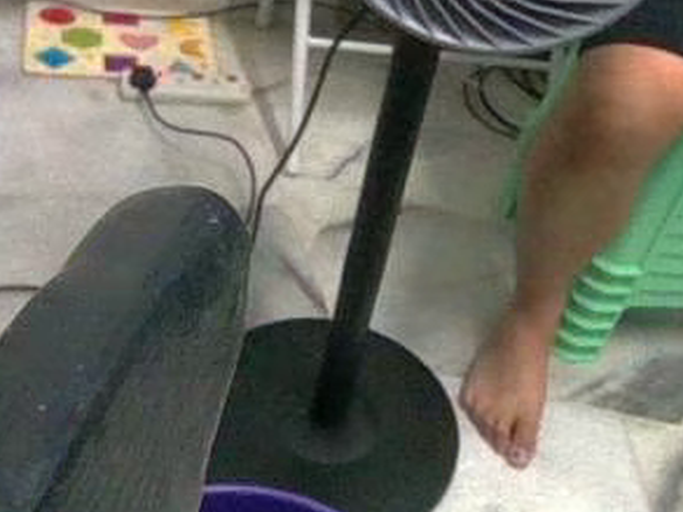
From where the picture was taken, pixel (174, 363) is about 8.2 centimeters away.
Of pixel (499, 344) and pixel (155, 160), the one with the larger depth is pixel (155, 160).
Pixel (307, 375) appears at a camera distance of 107.5 centimeters.
